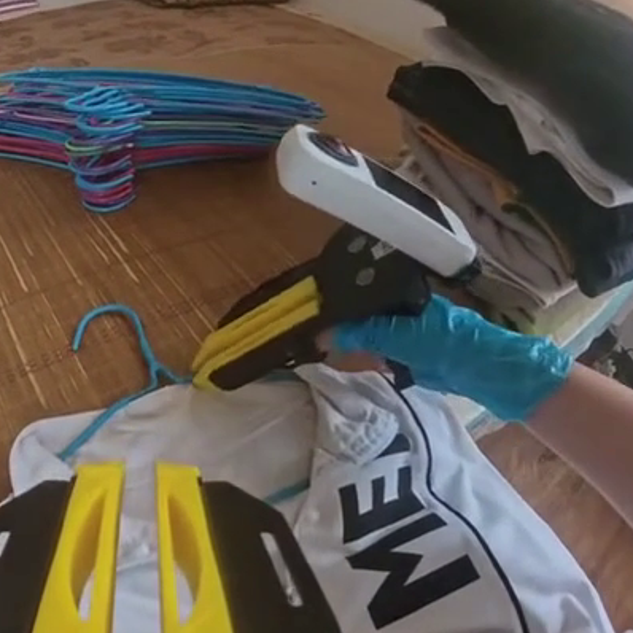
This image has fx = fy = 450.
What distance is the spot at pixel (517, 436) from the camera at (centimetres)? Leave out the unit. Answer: 44.9
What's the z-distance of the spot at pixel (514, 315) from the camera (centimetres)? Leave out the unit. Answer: 53.1
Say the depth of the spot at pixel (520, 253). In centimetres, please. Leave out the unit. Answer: 52.0
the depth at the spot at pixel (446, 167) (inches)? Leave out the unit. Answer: 22.2
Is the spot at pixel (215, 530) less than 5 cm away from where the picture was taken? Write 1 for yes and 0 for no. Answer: 0
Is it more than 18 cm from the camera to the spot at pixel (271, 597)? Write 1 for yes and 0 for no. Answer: 0
